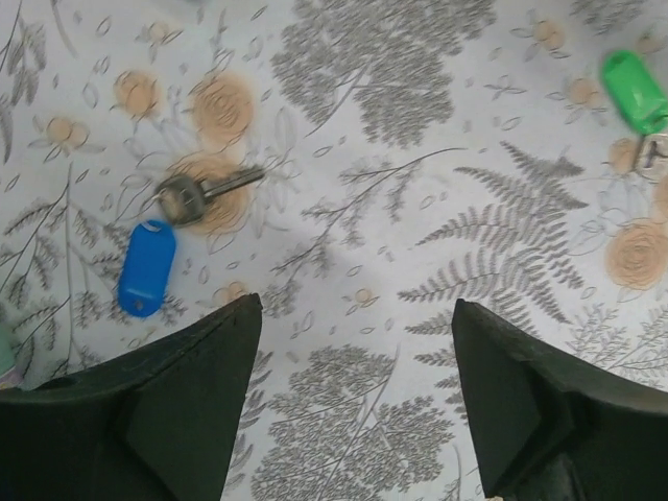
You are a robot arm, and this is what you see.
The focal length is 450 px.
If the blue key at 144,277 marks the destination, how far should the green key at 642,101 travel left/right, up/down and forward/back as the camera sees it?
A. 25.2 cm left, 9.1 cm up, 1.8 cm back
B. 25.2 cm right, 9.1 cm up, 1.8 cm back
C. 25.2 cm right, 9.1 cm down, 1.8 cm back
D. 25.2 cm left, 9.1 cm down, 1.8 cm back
D

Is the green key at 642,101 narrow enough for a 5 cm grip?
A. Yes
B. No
A

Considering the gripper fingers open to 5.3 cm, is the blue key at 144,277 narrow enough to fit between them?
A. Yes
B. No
A

